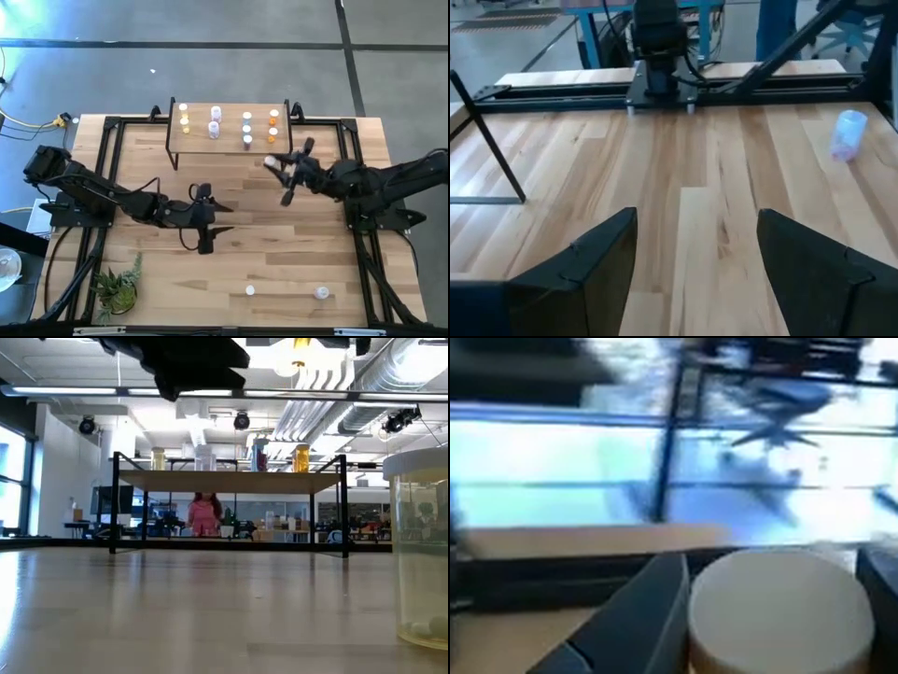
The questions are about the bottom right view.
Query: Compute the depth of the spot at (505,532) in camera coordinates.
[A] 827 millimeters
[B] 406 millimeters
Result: [A] 827 millimeters
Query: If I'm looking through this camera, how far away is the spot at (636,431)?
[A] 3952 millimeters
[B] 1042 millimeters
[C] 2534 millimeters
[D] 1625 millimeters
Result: [A] 3952 millimeters
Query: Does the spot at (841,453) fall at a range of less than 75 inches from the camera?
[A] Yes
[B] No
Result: [B] No
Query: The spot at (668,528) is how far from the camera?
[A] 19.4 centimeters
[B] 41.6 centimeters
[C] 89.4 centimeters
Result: [C] 89.4 centimeters
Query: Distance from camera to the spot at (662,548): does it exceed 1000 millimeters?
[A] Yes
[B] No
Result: [B] No
